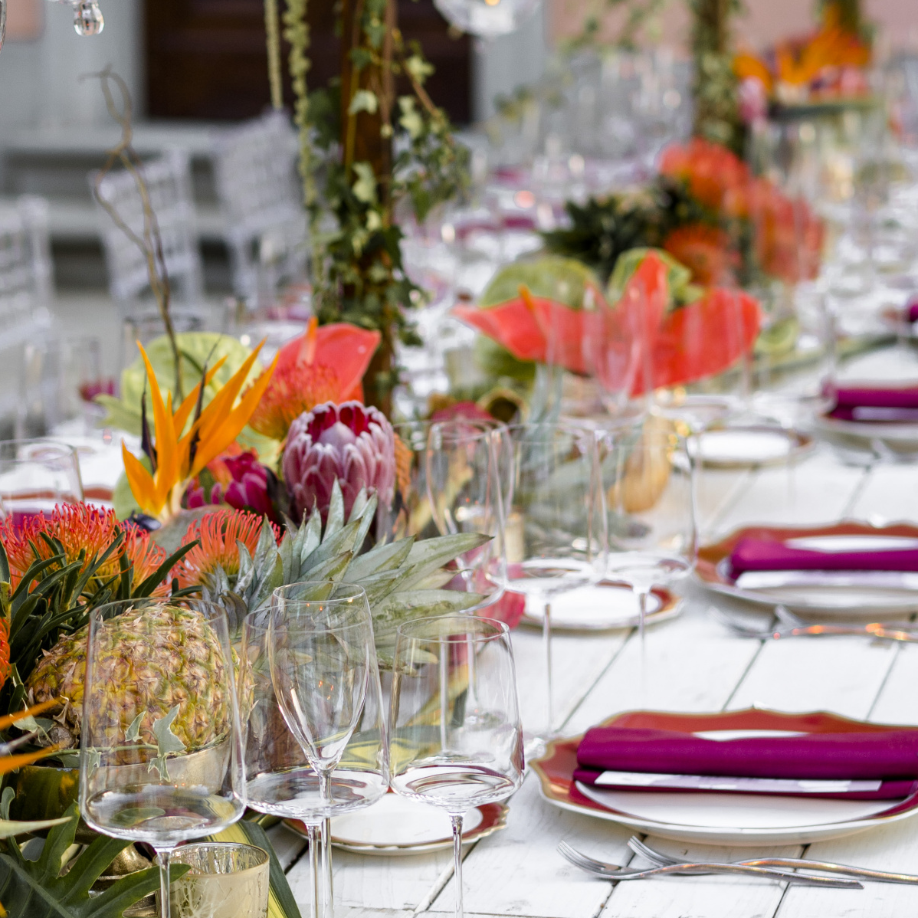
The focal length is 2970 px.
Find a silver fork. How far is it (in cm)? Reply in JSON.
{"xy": [696, 871], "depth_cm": 181.6}
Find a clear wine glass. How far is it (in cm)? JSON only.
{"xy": [161, 748], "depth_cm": 155.0}
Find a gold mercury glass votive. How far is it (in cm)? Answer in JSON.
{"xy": [224, 897], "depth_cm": 168.2}
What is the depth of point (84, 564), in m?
1.75
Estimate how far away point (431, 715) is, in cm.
164.0
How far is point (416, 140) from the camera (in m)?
2.63
